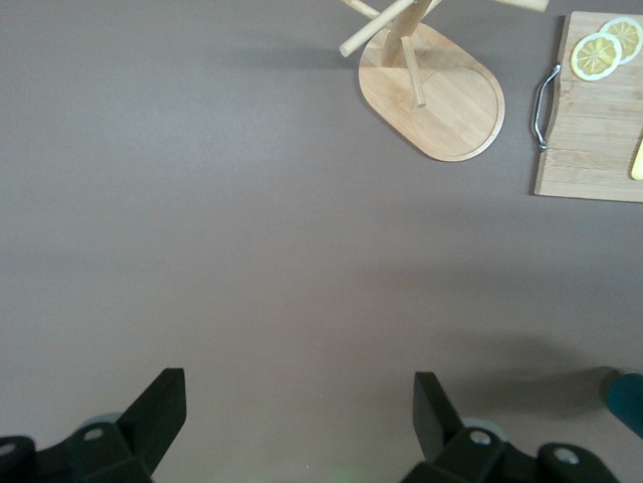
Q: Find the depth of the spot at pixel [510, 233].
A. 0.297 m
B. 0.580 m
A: B
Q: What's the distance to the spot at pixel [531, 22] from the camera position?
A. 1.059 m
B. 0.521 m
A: B
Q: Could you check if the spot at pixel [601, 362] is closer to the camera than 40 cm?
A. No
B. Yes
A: A
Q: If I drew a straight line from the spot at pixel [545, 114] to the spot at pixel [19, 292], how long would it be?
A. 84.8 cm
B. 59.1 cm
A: A
